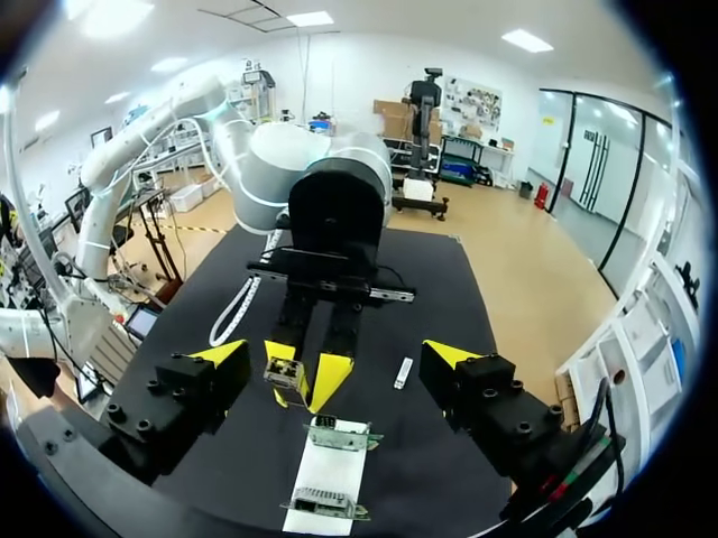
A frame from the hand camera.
[request] Estimate the real-world distance between pixel (356, 105) and the optical module at pixel (288, 381). Measure in centimeters.
[reply] About 418 centimeters
[request] Distance of the optical module at pixel (288, 381) from the lens in centimeters?
[reply] About 8 centimeters
[request] What's the range from the camera to pixel (311, 322) in centimeters?
[reply] About 41 centimeters
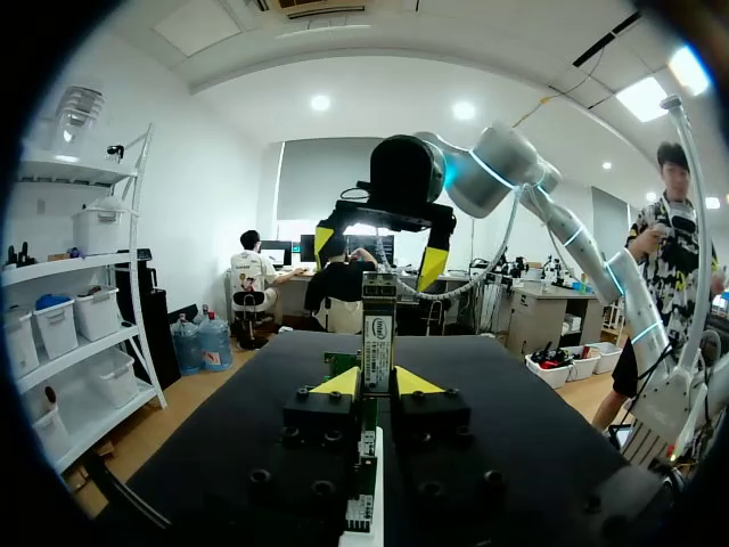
[request] Estimate the real-world distance between the optical module at pixel (376, 331) and pixel (480, 343). Measure in centimeters.
[reply] About 65 centimeters
[request] Distance of pixel (480, 343) from the lens in centimeters?
[reply] About 66 centimeters
[request] What's the range from the camera to the optical module at pixel (376, 331) in centimeters?
[reply] About 12 centimeters
